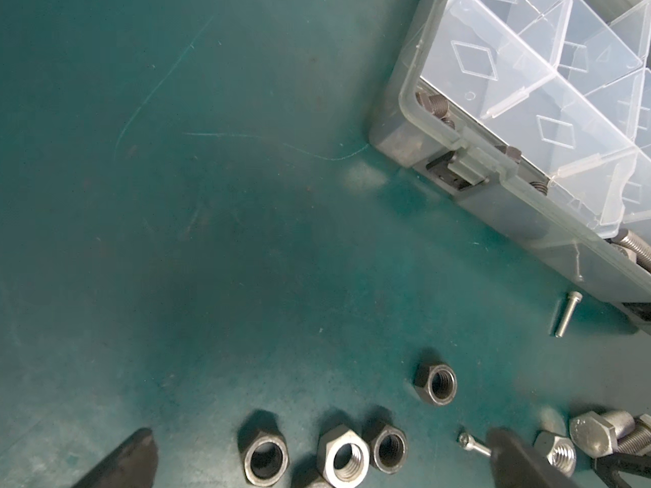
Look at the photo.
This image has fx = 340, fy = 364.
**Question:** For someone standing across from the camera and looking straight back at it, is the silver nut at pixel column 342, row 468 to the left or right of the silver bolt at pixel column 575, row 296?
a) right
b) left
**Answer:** a

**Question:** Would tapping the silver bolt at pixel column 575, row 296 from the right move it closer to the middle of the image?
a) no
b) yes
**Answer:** b

